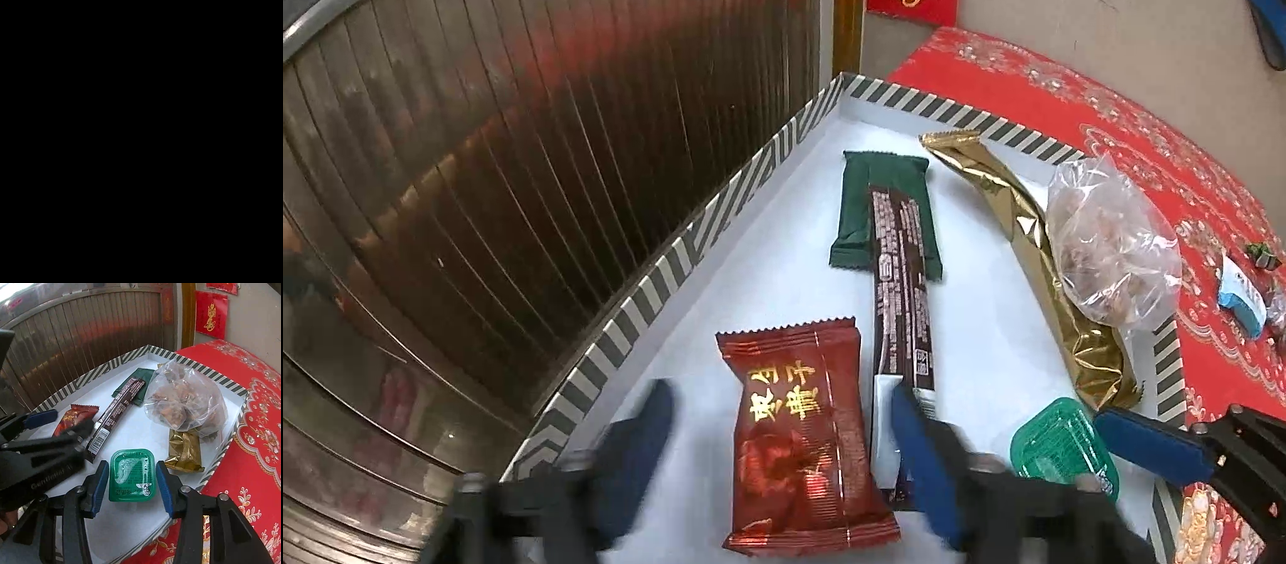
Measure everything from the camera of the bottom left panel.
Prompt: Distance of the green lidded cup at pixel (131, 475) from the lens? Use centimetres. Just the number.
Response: 11.3

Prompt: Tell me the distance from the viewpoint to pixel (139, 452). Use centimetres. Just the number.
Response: 12.5

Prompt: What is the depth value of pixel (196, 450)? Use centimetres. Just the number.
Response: 12.9

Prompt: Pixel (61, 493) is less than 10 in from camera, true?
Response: Yes

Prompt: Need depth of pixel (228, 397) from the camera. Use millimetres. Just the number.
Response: 190

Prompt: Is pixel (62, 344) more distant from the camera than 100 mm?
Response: Yes

